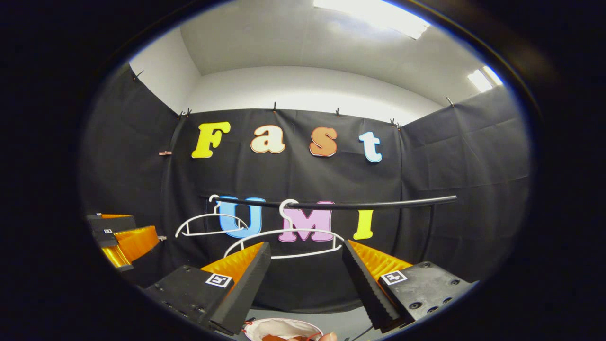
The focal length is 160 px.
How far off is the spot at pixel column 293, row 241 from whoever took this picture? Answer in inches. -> 32.8 in
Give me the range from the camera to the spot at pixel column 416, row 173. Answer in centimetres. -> 96.0 cm
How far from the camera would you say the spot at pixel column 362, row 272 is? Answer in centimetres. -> 7.7 cm
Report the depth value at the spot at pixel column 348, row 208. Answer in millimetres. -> 330 mm
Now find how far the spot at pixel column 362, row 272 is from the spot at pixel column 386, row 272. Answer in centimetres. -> 1.7 cm
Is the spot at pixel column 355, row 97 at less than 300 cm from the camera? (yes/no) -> yes
